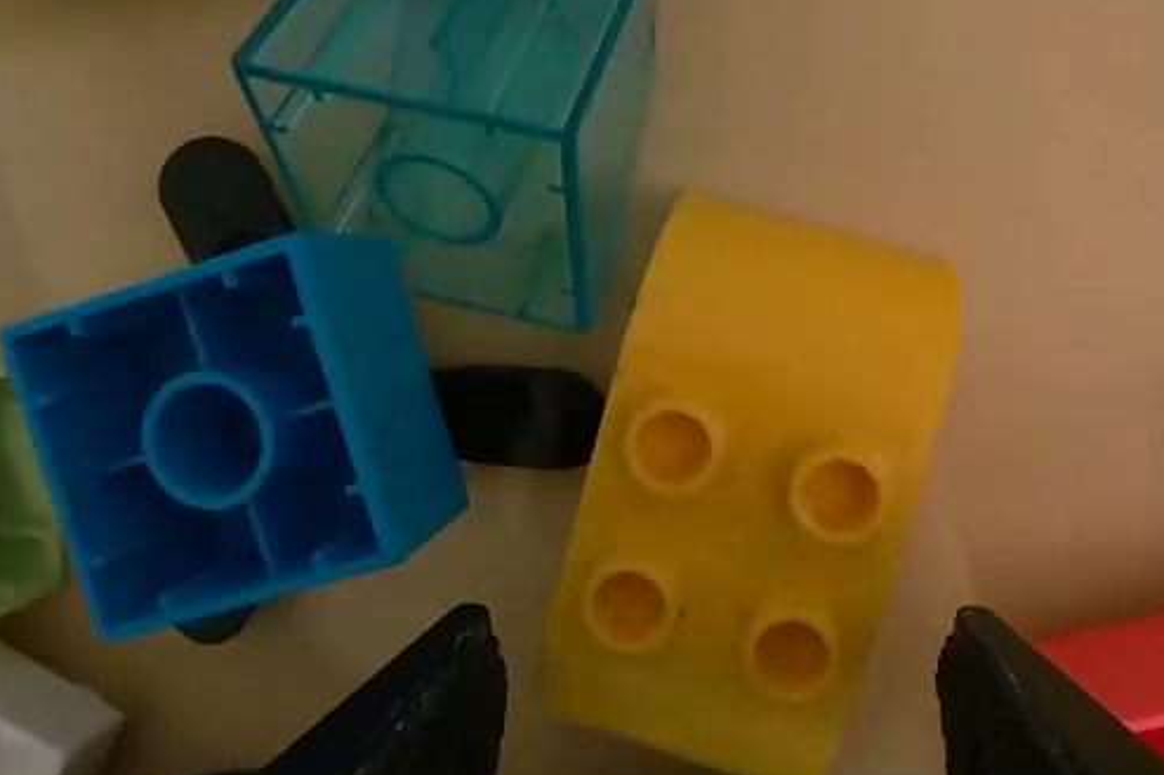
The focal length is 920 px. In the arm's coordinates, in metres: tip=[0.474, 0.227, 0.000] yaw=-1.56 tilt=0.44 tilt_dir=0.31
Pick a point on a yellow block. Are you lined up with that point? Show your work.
Yellow block: at (729, 531)
Spot straight below the gripper: (717, 658)
Offset right in the picture ≈ 0.002 m
Offset up in the picture ≈ 0.014 m
Picture right, in the arm's axes = (cos(yaw), sin(yaw)) = (cos(-1.56), sin(-1.56)) = (0.011, -1.000)
Picture up, in the arm's axes = (-sin(yaw), cos(yaw)) = (1.000, 0.011)
Move = offset right × picture right + offset up × picture up = 0.002 × (0.011, -1.000) + 0.014 × (1.000, 0.011) = (0.014, -0.002) m
New position = tip + move = (0.474, 0.227) + (0.014, -0.002) = (0.488, 0.225) m
Distance to move = √(0.014² + (-0.002)²) = 0.014 m
Lined up (within 0.02 m)? 0.014 < 0.02, so yes
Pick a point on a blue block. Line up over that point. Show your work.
Blue block: at (255, 434)
Spot straight below the gripper: (717, 658)
Offset right in the picture ≈ -0.046 m
Offset up in the picture ≈ 0.023 m
Picture right, in the arm's axes = (cos(yaw), sin(yaw)) = (cos(-1.56), sin(-1.56)) = (0.011, -1.000)
Picture up, in the arm's axes = (-sin(yaw), cos(yaw)) = (1.000, 0.011)
Move = offset right × picture right + offset up × picture up = -0.046 × (0.011, -1.000) + 0.023 × (1.000, 0.011) = (0.022, 0.046) m
New position = tip + move = (0.474, 0.227) + (0.022, 0.046) = (0.496, 0.273) m
Distance to move = √(0.022² + 0.046²) = 0.051 m
Lined up before moving (within 0.02 m)? 0.051 ≥ 0.02, so no
